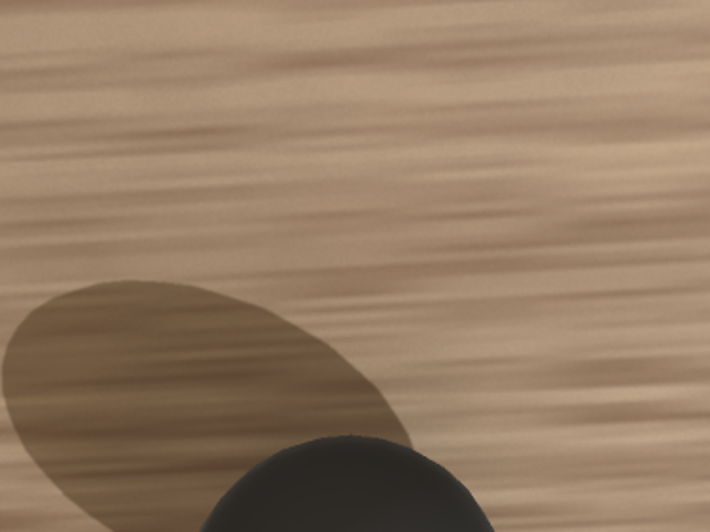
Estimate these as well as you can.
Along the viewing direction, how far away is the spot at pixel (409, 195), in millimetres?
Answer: I'd say 183 millimetres.
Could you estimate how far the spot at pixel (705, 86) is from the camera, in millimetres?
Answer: I'd say 173 millimetres.
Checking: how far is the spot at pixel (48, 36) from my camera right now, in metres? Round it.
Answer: It's roughly 0.18 metres from the lens.
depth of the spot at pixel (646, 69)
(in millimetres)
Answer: Around 173 millimetres.
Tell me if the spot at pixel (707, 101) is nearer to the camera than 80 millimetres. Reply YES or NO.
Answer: NO
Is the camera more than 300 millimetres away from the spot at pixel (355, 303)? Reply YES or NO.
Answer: NO
